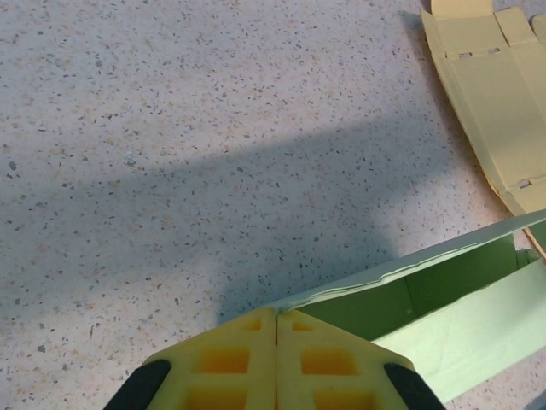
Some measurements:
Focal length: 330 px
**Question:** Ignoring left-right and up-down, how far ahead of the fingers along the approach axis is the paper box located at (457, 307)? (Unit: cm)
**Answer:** 3.4cm

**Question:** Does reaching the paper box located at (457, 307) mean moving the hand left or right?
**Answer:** right

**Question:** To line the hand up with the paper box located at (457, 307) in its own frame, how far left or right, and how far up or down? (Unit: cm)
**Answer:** right by 7.3cm, then down by 2.5cm

